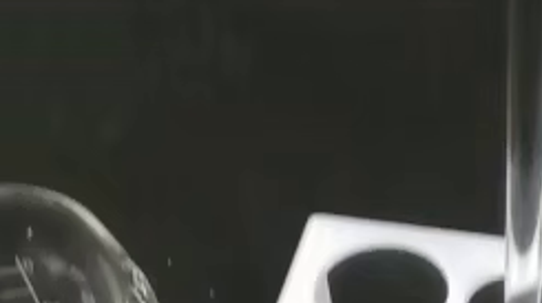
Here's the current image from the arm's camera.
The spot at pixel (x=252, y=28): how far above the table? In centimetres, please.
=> Approximately 0.0 cm
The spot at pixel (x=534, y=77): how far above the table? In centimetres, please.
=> Approximately 16.8 cm
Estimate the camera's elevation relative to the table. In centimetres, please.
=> Approximately 32.1 cm
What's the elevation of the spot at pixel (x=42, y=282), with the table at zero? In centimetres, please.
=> Approximately 6.6 cm
